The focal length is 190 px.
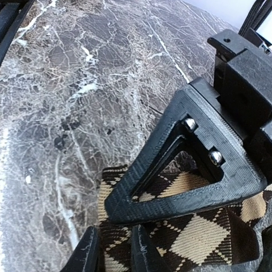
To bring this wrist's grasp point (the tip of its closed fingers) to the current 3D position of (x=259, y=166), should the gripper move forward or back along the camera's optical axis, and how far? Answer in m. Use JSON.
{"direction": "back", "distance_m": 0.021}

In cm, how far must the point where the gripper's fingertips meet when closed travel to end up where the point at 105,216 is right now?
1.6

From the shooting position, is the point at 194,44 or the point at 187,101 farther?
the point at 194,44

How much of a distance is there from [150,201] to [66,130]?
77mm

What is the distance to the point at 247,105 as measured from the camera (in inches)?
2.76

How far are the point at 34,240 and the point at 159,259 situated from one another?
71 millimetres

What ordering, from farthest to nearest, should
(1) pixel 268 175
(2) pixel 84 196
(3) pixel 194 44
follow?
(3) pixel 194 44 → (2) pixel 84 196 → (1) pixel 268 175

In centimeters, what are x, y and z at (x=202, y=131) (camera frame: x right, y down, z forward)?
(3.2, -0.2, 8.9)

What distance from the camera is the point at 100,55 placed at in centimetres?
18.8

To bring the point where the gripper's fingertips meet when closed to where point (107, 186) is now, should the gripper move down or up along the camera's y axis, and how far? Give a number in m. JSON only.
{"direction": "up", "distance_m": 0.021}

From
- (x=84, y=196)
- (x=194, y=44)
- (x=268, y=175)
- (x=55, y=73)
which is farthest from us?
(x=194, y=44)

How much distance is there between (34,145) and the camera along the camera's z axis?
115mm

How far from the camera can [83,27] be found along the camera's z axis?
205 mm

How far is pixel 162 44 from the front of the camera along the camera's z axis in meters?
0.250

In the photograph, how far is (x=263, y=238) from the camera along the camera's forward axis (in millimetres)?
147

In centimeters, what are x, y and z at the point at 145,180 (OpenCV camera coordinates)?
(0.6, 2.5, 10.9)

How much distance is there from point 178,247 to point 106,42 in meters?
0.211

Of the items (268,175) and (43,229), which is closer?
(268,175)

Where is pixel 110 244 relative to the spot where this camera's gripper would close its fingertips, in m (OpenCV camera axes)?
(-0.003, 0.009, 0.005)

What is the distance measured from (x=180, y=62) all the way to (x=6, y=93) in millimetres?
204

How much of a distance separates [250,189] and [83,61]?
17.2 centimetres

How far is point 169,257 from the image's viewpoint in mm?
108

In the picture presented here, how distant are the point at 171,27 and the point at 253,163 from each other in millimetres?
301

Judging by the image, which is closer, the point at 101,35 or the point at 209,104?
the point at 209,104

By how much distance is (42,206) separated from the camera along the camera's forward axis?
99mm

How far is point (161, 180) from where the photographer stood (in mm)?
135

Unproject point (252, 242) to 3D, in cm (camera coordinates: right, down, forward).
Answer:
(10.0, 8.7, 12.7)
